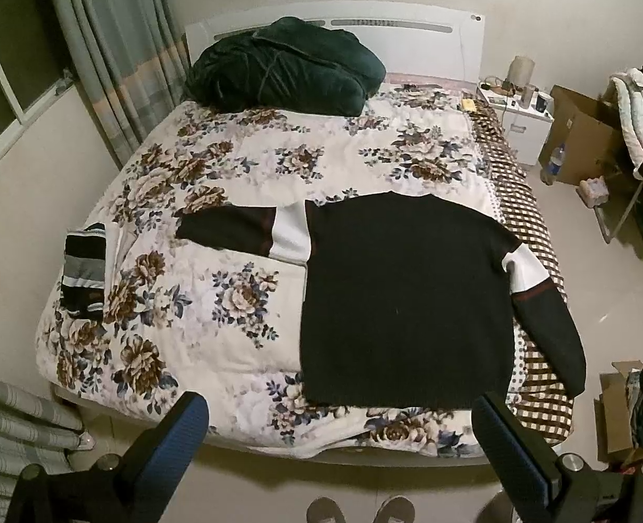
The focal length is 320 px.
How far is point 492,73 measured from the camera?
1495mm

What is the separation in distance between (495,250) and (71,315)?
1254 mm

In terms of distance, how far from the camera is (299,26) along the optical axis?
1.265m

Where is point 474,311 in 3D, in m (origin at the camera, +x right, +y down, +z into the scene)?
(0.360, 0.112, 0.687)

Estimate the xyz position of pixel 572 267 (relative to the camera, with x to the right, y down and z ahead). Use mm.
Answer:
(1305, -13, 1304)

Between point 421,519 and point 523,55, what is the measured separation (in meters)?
2.339

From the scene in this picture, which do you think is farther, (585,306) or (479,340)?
(585,306)

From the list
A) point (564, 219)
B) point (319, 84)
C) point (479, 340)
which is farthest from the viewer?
point (564, 219)

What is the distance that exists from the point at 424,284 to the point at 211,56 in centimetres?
151.7

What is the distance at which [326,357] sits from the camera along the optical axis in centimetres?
67.8

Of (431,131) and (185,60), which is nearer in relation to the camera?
(431,131)

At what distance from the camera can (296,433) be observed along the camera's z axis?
0.611 meters

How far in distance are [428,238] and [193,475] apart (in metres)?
1.116

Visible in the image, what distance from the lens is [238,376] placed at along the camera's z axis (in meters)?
0.685

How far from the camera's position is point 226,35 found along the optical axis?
1.471 metres

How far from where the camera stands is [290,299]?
76.7cm

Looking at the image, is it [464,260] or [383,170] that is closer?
[464,260]

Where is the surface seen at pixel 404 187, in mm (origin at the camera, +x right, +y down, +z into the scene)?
(258, -238, 968)

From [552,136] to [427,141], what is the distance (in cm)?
115.2

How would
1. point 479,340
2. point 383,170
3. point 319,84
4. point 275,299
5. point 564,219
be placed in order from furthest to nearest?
1. point 564,219
2. point 319,84
3. point 383,170
4. point 275,299
5. point 479,340

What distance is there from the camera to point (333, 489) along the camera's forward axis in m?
0.852

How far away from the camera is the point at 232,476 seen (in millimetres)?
893

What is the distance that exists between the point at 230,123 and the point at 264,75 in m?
0.254
